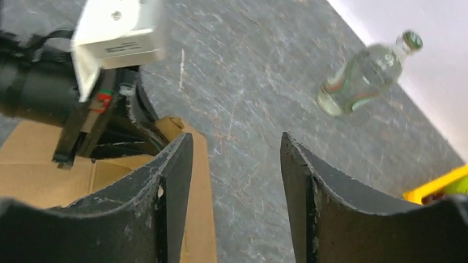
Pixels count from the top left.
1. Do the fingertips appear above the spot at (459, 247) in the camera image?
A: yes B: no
A
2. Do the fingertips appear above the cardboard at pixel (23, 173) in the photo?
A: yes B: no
A
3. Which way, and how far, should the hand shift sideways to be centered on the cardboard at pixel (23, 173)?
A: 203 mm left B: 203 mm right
A
